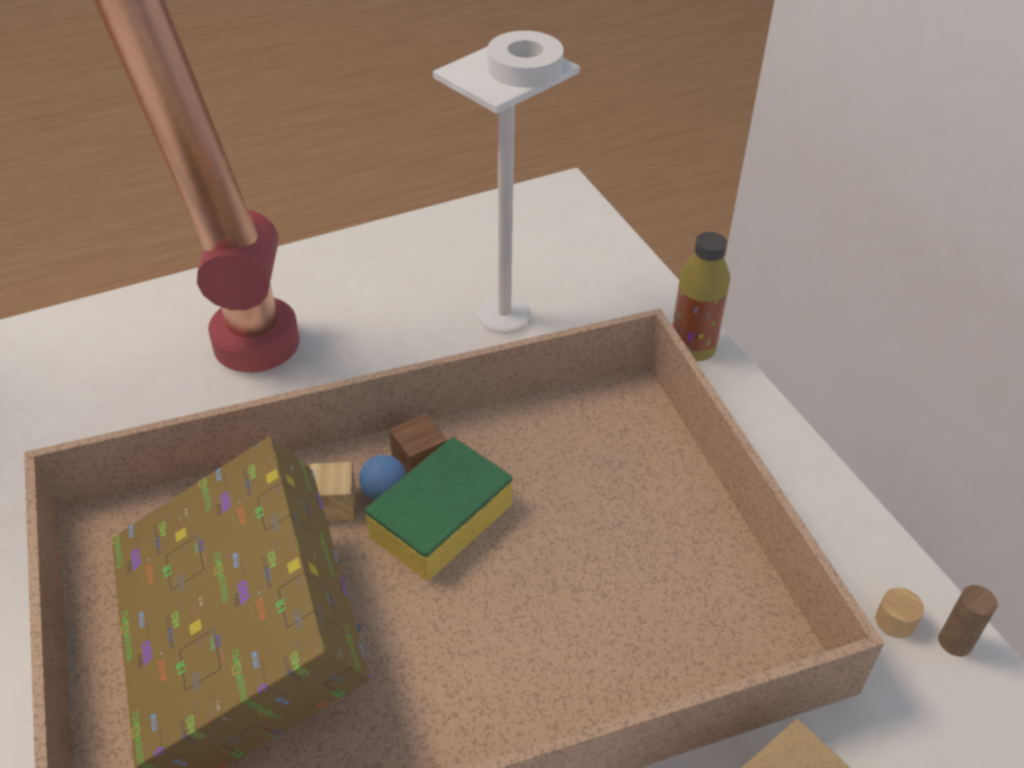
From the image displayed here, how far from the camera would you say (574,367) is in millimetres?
1073

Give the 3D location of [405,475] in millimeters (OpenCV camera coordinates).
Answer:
(-94, 81, 952)

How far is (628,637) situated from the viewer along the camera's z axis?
2.902ft

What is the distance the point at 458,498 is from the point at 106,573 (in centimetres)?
30.9

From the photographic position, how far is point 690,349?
1111 mm

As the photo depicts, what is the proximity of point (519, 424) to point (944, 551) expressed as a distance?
0.65 meters

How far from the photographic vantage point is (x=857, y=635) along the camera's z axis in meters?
0.82

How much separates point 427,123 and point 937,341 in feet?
7.12

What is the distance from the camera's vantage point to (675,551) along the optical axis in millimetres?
946

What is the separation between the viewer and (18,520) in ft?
3.17

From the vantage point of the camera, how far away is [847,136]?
4.269 ft

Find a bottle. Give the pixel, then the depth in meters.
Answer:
[702, 296], 1.059 meters

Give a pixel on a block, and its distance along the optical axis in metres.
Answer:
(415,441), 0.982 metres

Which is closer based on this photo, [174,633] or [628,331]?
[174,633]

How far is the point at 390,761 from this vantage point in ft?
2.65

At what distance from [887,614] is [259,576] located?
504 millimetres

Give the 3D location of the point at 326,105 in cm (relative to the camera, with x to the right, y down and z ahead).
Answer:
(-55.9, -83.9, 323.6)

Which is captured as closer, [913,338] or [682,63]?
[913,338]

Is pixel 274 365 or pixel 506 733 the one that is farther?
pixel 274 365
